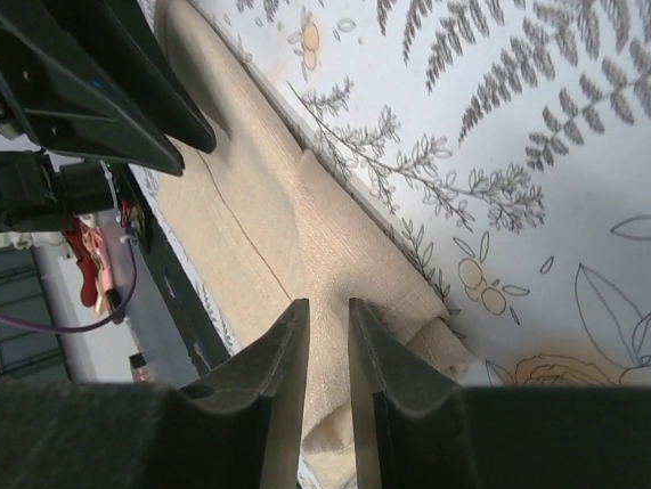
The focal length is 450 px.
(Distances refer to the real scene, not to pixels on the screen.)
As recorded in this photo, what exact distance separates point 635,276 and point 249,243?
0.184 m

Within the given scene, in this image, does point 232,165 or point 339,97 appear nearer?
point 339,97

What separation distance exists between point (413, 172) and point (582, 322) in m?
0.065

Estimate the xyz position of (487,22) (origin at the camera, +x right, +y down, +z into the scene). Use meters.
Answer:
(0.040, -0.054, 0.109)

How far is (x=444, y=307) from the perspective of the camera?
0.460ft

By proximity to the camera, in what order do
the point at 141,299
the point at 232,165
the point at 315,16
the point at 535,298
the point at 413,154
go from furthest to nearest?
the point at 141,299 → the point at 232,165 → the point at 315,16 → the point at 413,154 → the point at 535,298

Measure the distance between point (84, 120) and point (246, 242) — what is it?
101mm

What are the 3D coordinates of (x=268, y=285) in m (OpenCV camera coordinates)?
(-0.030, 0.022, 0.237)

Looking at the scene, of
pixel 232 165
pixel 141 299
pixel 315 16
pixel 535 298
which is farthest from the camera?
pixel 141 299

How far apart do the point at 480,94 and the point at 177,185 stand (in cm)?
24.2

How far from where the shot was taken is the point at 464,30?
0.376 ft

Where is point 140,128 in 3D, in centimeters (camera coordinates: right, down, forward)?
(-8.6, -5.4, 21.0)

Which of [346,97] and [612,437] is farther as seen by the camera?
[346,97]

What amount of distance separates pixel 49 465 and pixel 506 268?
0.116m

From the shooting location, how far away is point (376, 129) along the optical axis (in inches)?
5.98

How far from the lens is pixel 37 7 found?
188 mm

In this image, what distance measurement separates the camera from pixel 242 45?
0.700 feet

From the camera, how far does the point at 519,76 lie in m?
0.106

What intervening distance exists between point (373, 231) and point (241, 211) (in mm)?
108

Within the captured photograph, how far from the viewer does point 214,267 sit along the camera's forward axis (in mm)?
291

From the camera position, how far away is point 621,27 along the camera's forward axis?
0.086m

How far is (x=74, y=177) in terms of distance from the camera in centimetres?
50.7

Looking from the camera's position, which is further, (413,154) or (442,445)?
(413,154)
